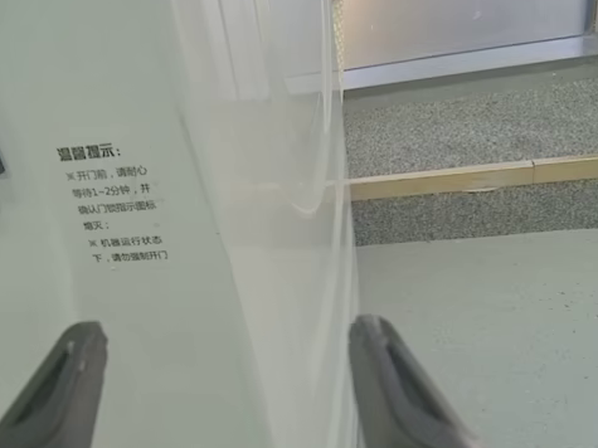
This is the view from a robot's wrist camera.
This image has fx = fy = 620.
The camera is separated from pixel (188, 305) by 23.6 centimetres.
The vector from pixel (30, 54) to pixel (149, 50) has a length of 4.0 centimetres.
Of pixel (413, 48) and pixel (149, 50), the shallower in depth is pixel (149, 50).
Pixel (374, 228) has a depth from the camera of 99.0 centimetres.
